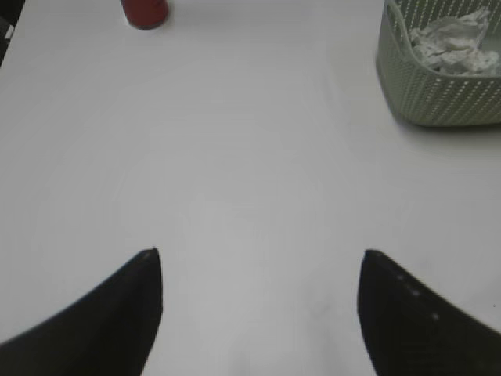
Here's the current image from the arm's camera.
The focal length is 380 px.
In which direction and by how much should the end effector translate sideways to align with the red drink can near [145, 13]? I need it in cm. Answer in JSON. Positive means right.
=> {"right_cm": -13}
Depth of the red drink can near [145, 13] from the viewer? I need it in cm. Answer in JSON.
=> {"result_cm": 46}
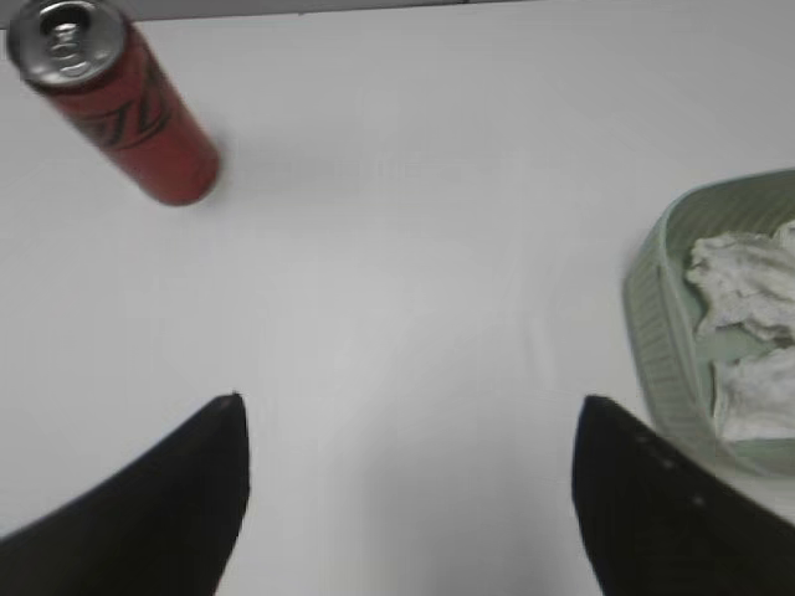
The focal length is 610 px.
In which direction and by how much should the end effector translate sideways to align with the red drink can near [76, 50]? I need it in cm. Answer in JSON. Count right as positive.
=> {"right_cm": -14}
Depth of the red drink can near [76, 50] from the viewer? I need it in cm. Answer in JSON.
=> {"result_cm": 26}
